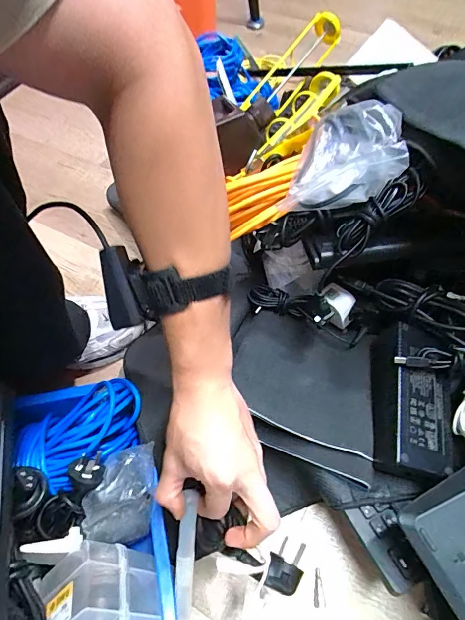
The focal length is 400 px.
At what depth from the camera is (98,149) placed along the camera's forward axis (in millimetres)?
840

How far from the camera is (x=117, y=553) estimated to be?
37.9cm

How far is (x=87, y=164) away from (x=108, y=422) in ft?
1.980

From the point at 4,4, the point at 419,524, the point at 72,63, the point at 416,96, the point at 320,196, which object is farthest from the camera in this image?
the point at 416,96

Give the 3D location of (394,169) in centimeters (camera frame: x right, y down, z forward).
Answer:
(14.8, -12.8, 37.5)

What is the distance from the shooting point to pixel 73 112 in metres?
0.846

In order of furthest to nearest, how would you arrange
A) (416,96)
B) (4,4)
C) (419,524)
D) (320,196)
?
(416,96), (320,196), (419,524), (4,4)

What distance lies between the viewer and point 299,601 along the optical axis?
0.428 meters

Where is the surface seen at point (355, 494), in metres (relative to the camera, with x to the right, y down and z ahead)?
(0.129, 0.195, 0.414)

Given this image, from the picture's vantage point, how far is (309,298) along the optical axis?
1.742ft

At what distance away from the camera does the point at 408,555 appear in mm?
385

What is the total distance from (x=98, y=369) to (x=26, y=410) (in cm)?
12.0

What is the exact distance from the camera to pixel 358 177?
1.301 feet

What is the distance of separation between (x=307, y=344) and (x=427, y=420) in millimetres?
167

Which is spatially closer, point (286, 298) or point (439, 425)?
point (439, 425)

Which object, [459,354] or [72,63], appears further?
[459,354]

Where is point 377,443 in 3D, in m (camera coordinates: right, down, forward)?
(0.156, 0.145, 0.427)

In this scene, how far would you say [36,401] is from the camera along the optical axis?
47.7 centimetres

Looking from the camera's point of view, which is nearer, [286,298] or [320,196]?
[320,196]

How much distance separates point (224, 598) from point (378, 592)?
170mm

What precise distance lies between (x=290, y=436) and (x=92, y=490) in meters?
0.218

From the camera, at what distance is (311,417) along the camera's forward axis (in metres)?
0.449

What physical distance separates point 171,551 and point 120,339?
28.3 centimetres
